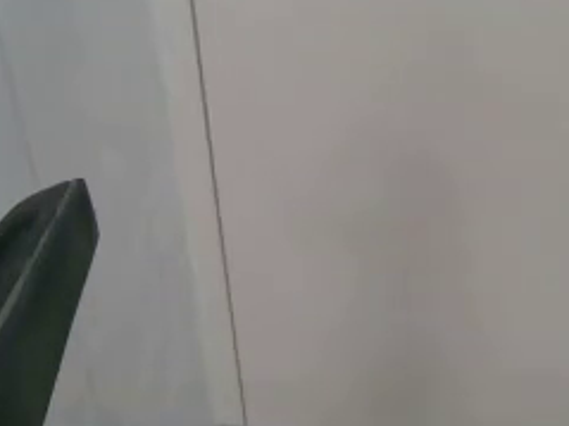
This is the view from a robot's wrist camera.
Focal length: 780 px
**Question:** What's the z-distance of the cabinet doors located at (427, 155) from the camera?
**Answer:** 646 mm

**Question:** Relative to the camera, is pixel (58, 167) nearer than pixel (255, 132)?
**Answer:** Yes

**Question:** Straight-line distance, pixel (255, 132) to the cabinet doors located at (427, 155)?
**Answer:** 149 mm

**Question:** distance from camera to pixel (153, 379)?
**Answer:** 731 mm

**Question:** what is the distance from camera to pixel (165, 405) minus the distance to pixel (17, 177)
**Answer:** 264 mm

